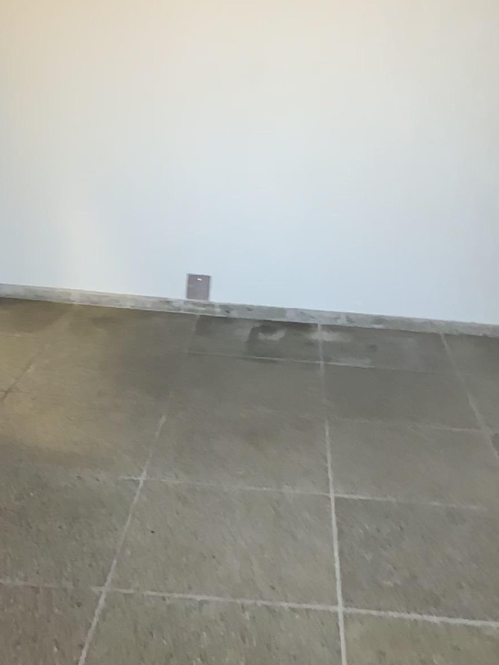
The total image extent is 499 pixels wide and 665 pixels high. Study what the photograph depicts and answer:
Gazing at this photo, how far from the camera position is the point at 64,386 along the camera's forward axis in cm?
395

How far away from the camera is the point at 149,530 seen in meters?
2.88

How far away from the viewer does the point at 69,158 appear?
486cm

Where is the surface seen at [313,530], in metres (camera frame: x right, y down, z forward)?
(0.22, 0.66, 2.96)

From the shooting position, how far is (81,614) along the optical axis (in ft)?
8.02

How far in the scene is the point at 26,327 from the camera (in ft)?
15.2

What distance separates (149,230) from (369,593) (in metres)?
2.84

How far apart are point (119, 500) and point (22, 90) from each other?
262 cm

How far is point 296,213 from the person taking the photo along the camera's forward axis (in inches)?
193

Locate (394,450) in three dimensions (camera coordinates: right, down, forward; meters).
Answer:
(0.58, 0.47, 3.58)

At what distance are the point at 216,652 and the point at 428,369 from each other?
7.91 ft

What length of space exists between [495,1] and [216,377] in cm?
233

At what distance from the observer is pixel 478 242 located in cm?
488

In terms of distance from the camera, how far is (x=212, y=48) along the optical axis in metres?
4.66

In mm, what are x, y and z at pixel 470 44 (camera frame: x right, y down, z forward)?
(1113, -1448, 4586)

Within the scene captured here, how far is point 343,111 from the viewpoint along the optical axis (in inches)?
186
